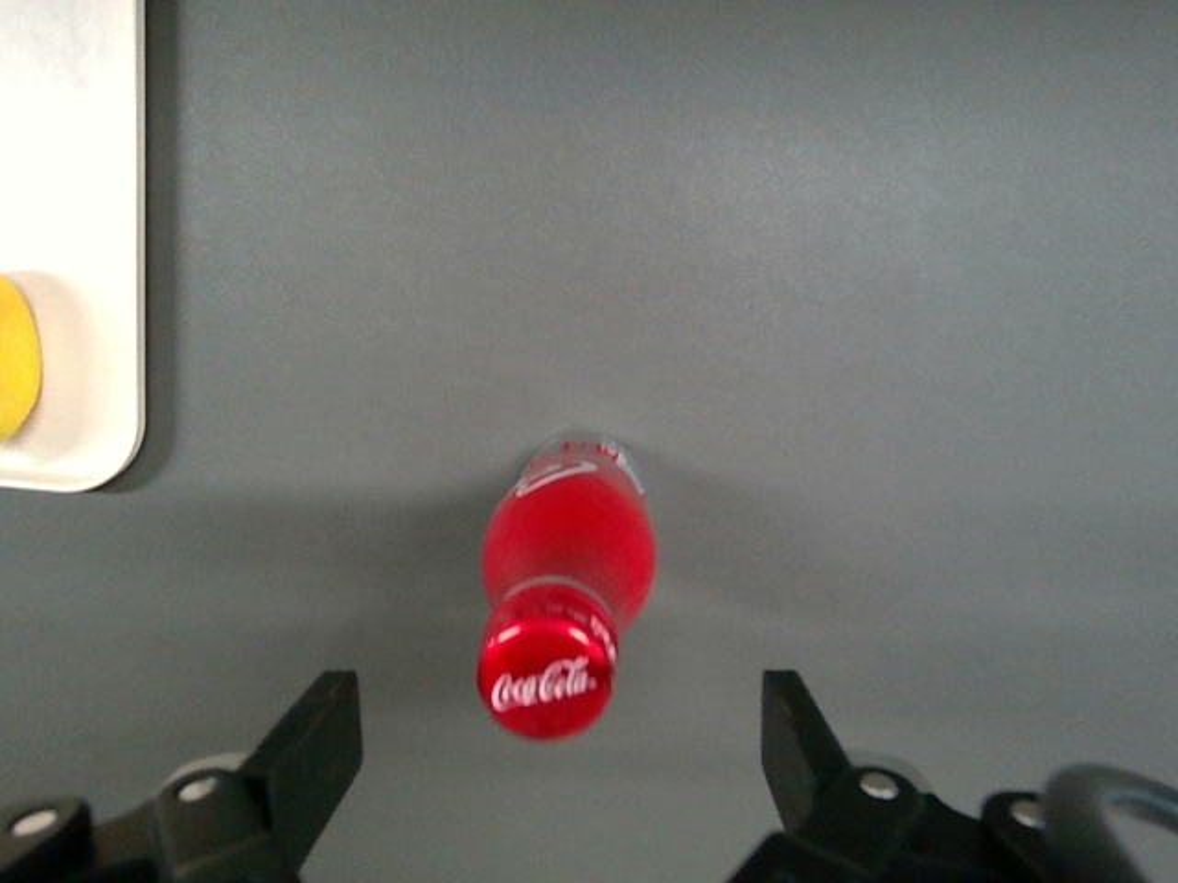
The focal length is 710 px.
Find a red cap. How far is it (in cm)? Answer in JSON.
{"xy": [549, 639], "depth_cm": 13.1}
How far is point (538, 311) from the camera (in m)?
0.301
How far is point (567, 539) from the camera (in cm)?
17.4
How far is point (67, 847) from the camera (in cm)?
9.1
